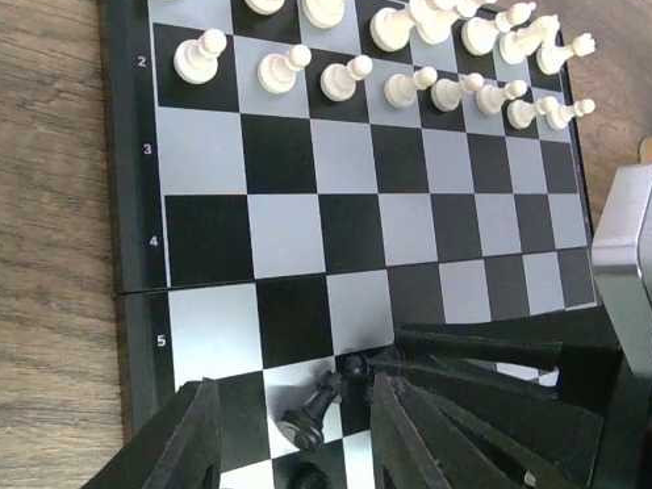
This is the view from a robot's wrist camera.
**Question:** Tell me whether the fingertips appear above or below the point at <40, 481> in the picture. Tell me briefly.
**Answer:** In the picture, the fingertips are above the point at <40, 481>.

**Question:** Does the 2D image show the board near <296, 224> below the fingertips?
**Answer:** No.

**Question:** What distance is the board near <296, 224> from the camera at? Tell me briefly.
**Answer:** Close to 20.3 centimeters.

